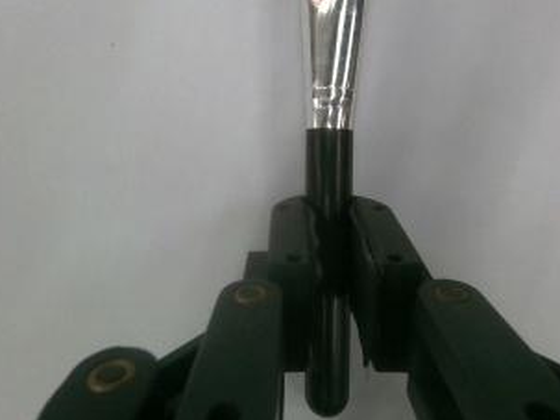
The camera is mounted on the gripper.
Where in the image do you see a silver ferrule, and how far from the camera (in centimeters)? (335, 63), 8.4 cm
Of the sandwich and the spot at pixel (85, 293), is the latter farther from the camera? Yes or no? This image doesn't seem to have a sandwich in it.
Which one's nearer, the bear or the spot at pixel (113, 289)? I can't tell, because I don't see any bear.
Please report the distance between the lens and the spot at pixel (52, 383). Approximately 11.1 cm.
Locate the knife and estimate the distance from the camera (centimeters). I can't see the knife here.
